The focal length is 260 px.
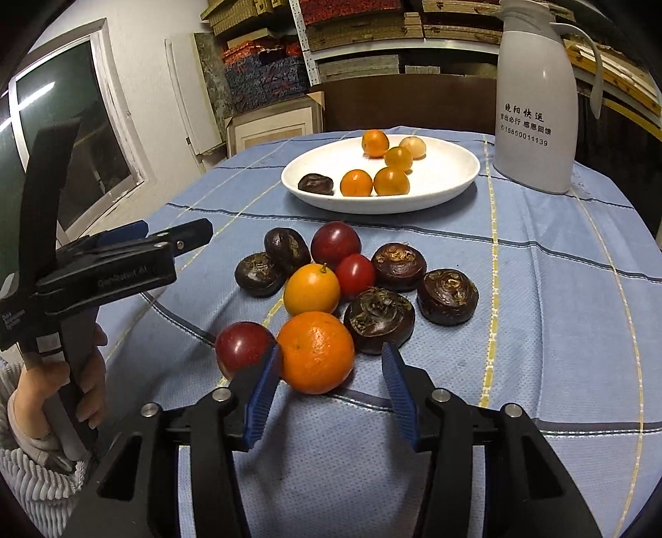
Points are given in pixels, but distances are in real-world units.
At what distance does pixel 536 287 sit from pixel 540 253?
0.164 feet

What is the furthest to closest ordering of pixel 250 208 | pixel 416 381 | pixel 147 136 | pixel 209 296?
1. pixel 147 136
2. pixel 250 208
3. pixel 209 296
4. pixel 416 381

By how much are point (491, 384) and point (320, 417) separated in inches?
3.97

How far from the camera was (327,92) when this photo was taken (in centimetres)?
95.9

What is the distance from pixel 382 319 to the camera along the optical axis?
143mm

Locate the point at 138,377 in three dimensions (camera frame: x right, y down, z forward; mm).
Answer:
(-172, 84, 164)

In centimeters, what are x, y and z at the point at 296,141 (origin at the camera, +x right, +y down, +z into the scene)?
(-9.2, -35.9, 57.7)

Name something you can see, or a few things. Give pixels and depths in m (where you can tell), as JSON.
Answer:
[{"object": "white oval ceramic plate", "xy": [451, 182]}, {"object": "large round orange fruit", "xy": [317, 352], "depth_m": 0.120}]

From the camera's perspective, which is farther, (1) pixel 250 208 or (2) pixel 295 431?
(1) pixel 250 208

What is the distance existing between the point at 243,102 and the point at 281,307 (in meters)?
1.607

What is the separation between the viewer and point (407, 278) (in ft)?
0.558

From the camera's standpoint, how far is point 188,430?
0.062 metres

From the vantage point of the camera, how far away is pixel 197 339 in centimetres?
18.5

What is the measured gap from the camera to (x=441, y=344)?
0.147 metres

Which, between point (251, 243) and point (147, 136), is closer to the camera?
point (251, 243)

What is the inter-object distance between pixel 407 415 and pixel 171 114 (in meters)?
1.576

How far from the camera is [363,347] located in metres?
0.144

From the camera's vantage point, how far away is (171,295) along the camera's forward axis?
235 mm
